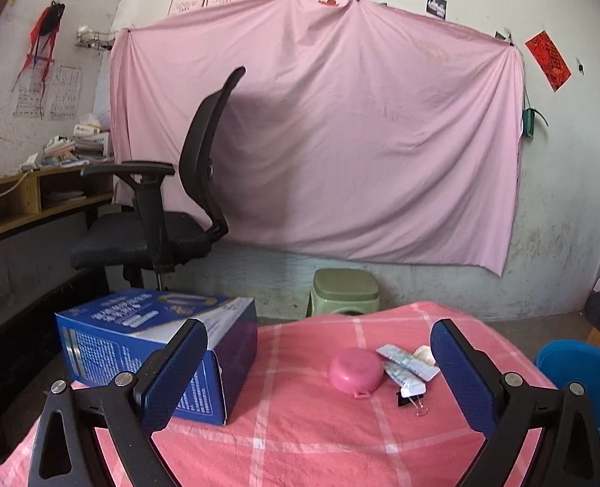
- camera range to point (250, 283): 1167 millimeters.
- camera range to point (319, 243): 1054 millimeters.
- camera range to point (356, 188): 984 millimeters.
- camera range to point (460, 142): 885 millimeters.
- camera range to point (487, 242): 997 millimeters.
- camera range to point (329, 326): 332 millimeters.
